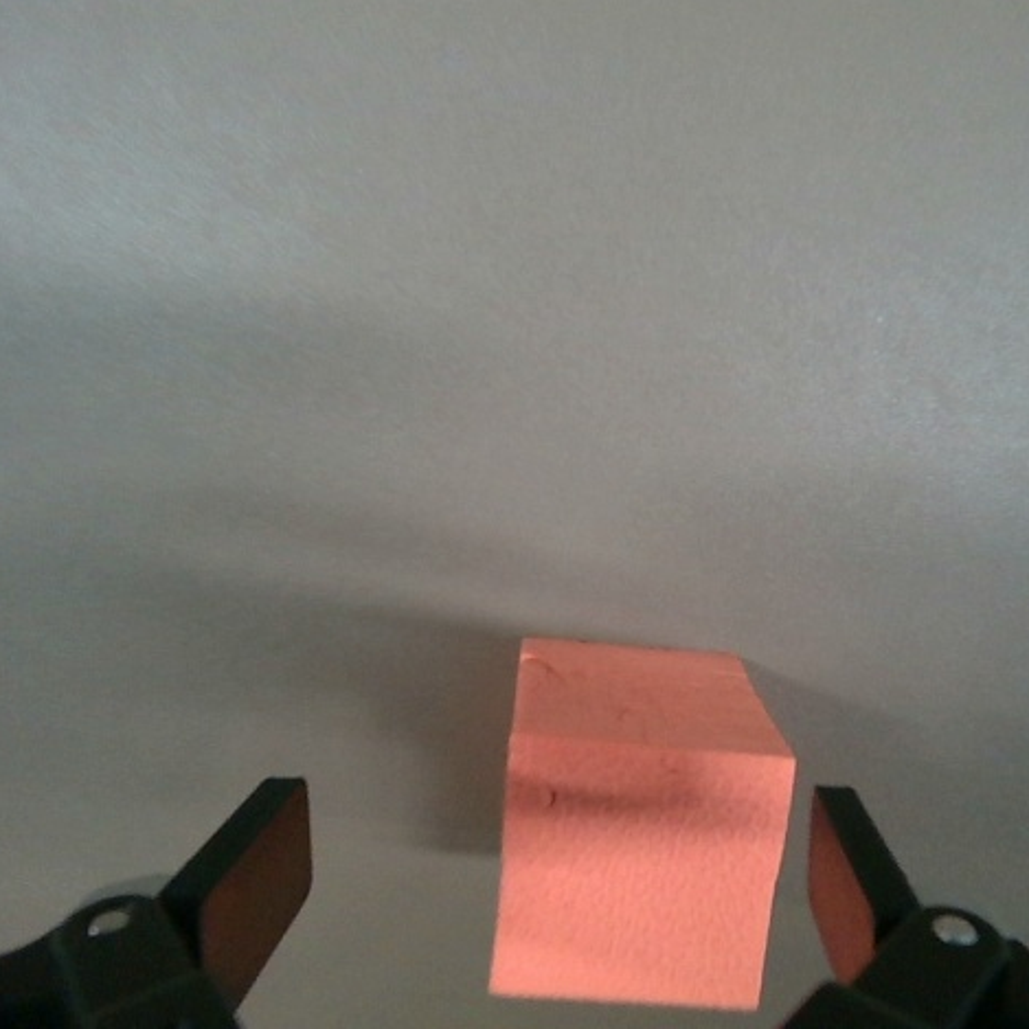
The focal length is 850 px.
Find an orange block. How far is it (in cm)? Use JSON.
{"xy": [641, 856], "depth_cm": 17.0}
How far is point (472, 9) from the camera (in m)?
0.20
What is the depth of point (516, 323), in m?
0.21
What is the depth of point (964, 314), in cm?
21.6
